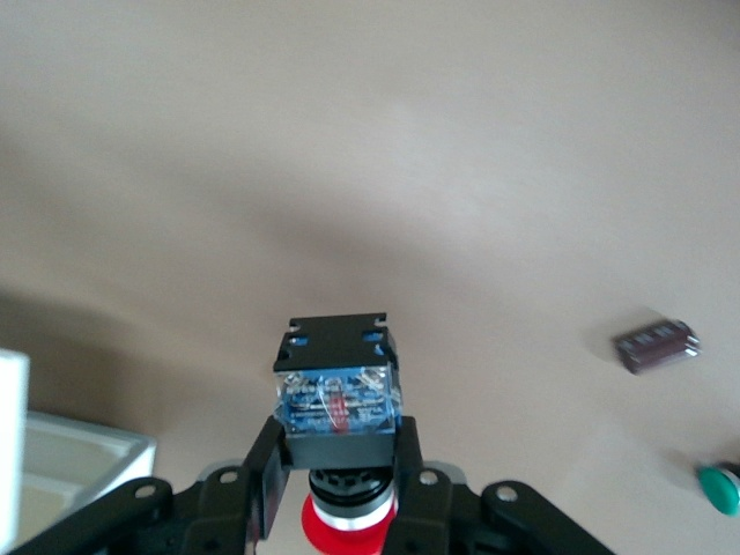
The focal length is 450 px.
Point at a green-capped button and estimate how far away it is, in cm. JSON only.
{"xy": [720, 488], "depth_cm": 38.0}
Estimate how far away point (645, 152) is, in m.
0.351
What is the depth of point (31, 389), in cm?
42.3
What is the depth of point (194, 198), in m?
0.380
